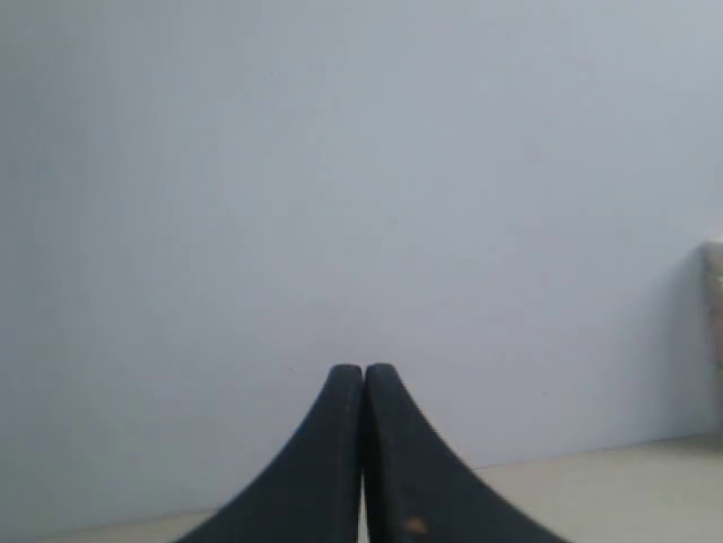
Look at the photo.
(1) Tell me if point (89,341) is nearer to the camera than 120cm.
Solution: Yep
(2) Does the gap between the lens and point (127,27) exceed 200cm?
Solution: Nope
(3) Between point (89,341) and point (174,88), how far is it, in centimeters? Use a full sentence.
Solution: The distance of point (174,88) from point (89,341) is about 34.0cm.
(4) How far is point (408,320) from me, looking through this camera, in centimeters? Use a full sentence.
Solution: In camera coordinates, point (408,320) has a depth of 68.1cm.
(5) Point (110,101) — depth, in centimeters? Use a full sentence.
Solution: Point (110,101) sits 69.4cm from the camera.
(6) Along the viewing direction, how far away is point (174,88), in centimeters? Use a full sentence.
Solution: Looking through the camera, point (174,88) is about 68.5cm away.
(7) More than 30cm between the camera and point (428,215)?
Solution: Yep
